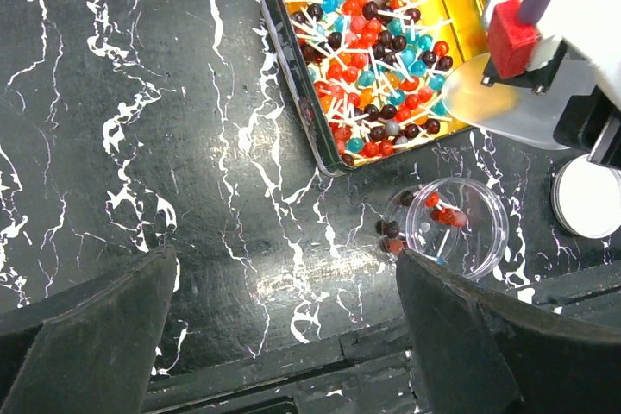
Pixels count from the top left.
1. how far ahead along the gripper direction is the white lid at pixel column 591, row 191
0.175 m
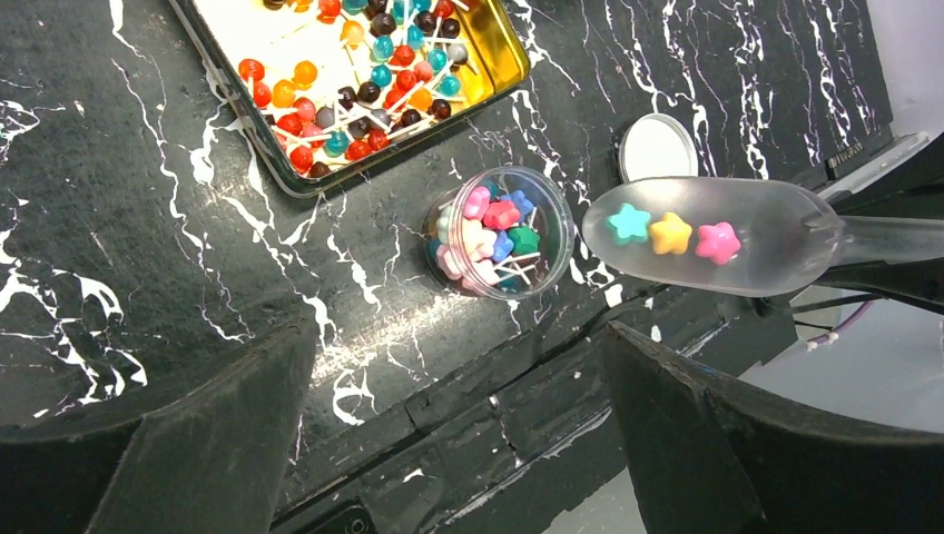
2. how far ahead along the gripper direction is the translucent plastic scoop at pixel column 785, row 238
0.074 m
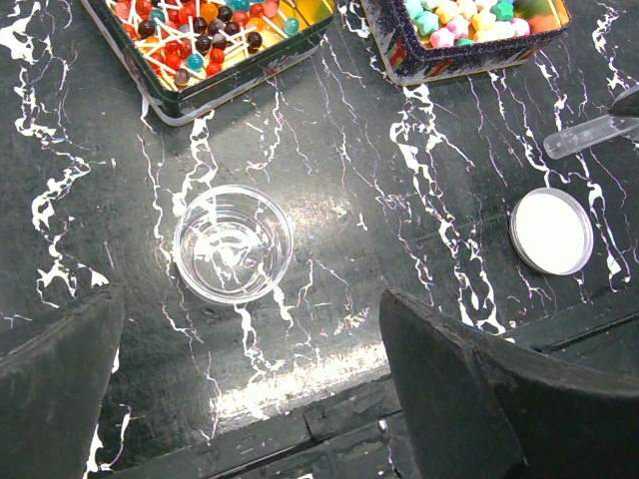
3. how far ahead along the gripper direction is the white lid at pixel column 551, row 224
0.199 m
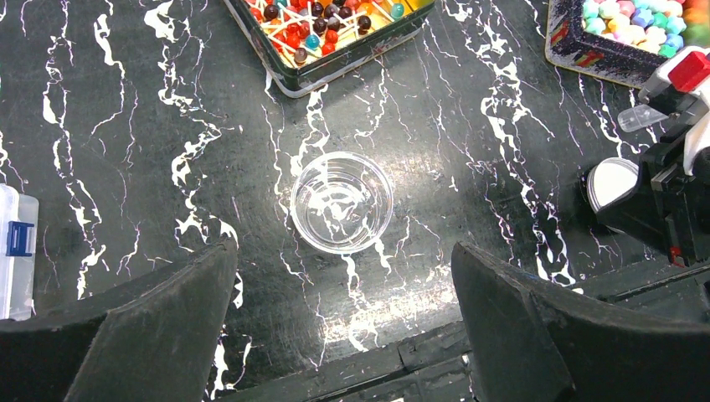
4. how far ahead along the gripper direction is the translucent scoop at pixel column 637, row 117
0.245 m
